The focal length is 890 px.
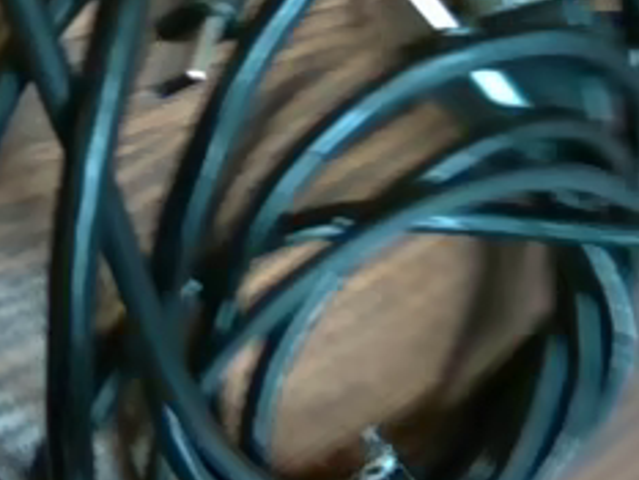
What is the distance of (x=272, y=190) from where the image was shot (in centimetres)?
12.8

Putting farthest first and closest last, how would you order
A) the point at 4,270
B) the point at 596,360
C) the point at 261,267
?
1. the point at 596,360
2. the point at 261,267
3. the point at 4,270

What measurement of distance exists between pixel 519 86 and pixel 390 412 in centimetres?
6.1

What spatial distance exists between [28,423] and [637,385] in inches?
5.81

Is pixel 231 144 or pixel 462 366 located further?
pixel 462 366

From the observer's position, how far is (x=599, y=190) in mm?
153

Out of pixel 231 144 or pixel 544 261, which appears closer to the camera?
pixel 231 144

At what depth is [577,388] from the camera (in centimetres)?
17.1

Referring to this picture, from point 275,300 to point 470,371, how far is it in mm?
62

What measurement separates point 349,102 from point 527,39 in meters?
0.029

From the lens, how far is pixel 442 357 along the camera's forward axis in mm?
172

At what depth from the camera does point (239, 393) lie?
14.2 cm

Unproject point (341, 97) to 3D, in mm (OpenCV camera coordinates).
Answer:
(3, -21, 138)

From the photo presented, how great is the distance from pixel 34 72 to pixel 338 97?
0.055 meters

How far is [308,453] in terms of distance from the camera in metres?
0.157

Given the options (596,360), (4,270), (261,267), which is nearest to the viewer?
(4,270)

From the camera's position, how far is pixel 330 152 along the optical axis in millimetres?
130

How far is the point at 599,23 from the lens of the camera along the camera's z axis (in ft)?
0.511

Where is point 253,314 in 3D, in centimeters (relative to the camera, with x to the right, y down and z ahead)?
(-1.0, 1.1, 12.9)

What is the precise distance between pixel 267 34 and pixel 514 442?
9.4cm

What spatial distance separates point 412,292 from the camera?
16.1 cm

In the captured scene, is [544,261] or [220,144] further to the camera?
[544,261]

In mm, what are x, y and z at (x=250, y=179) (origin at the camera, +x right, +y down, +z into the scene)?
(-10, -9, 131)
